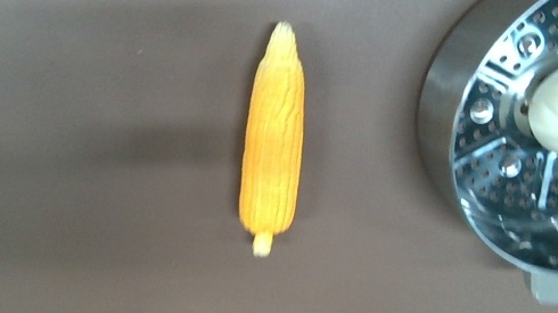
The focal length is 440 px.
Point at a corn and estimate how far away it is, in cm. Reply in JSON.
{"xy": [275, 130], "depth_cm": 35.2}
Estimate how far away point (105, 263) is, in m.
0.46
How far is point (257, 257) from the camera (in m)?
0.45
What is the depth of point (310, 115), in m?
0.39
